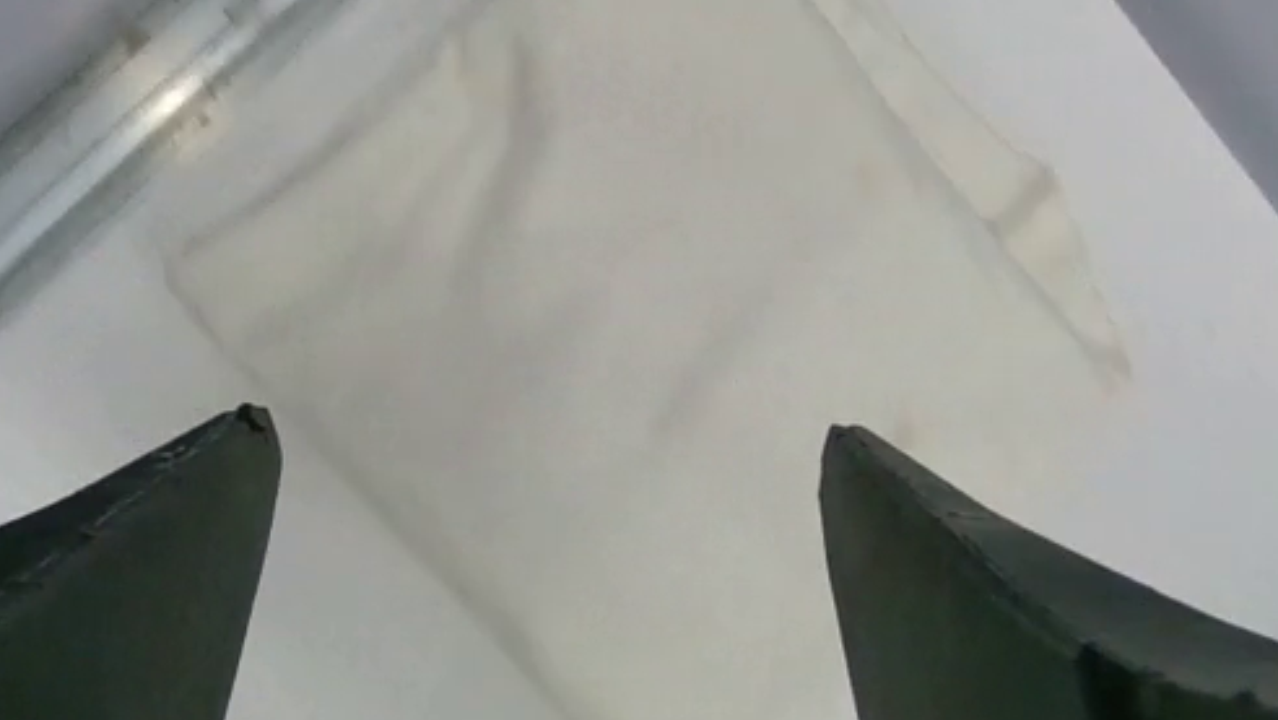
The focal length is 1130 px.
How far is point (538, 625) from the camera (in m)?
0.39
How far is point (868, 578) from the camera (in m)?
0.12
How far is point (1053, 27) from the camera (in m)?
0.42
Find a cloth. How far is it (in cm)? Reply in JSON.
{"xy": [674, 240], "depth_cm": 39.3}
